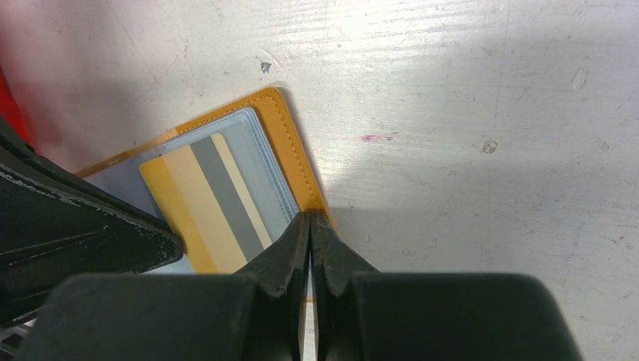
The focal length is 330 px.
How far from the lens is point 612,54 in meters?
0.10

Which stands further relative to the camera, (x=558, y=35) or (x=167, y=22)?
(x=167, y=22)

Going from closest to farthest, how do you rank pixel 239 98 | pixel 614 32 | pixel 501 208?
pixel 614 32
pixel 501 208
pixel 239 98

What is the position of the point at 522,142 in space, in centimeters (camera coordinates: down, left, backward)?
(-1.3, -7.1, -11.5)

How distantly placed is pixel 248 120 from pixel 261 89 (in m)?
0.01

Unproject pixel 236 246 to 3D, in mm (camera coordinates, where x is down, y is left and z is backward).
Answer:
(33, 42, -167)

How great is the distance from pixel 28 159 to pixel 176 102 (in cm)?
6.7

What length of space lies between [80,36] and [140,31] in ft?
0.14

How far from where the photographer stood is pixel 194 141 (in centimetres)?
15.5

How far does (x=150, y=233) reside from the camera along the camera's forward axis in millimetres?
162

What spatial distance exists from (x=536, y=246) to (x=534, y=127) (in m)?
0.04

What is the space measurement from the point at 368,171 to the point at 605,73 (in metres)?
0.08

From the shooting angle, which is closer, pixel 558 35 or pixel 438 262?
pixel 558 35

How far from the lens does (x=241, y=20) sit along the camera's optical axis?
0.14 m

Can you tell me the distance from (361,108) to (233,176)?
0.218 ft

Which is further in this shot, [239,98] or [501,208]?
[239,98]

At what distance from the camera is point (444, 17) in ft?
0.36

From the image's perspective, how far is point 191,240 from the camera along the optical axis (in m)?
0.17

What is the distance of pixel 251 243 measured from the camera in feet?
0.54

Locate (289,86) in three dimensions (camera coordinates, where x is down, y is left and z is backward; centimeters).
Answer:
(-4.0, 1.3, -13.9)

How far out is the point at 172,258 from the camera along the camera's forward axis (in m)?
0.17

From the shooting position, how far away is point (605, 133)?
10.6cm

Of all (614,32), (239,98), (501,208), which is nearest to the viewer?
(614,32)
